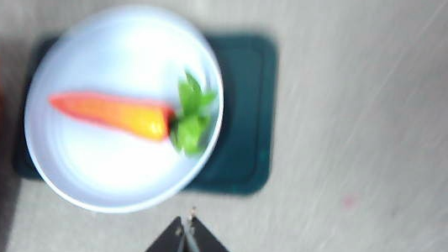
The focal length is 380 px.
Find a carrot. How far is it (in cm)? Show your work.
Position in the image: (146, 118)
Edge pixels: (107, 125), (114, 96)
Size in pixels = √((114 - 107)² + (125 - 96)²) = 30 px
Real size ≈ 2.8 cm
Depth = focal length × real size / size in pixels = 380 × 2.8 / 30 = 35.5 cm
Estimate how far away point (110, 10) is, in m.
0.42
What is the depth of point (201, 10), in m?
0.40
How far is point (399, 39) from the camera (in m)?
0.35
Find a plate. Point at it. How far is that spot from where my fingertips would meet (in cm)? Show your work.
Where the fingertips would meet: pixel (188, 244), depth ≈ 12.3 cm
Plate: pixel (131, 51), depth ≈ 38.9 cm
Ahead = object depth - fingertip depth = 38.9 - 12.3 = 26.6 cm
Right of the fingertips ≈ -5.7 cm
Down from the fingertips ≈ -13.4 cm
Distance = √(ahead² + right² + down²) = √(26.6² + (-5.7)² + (-13.4)²) = 30.3 cm
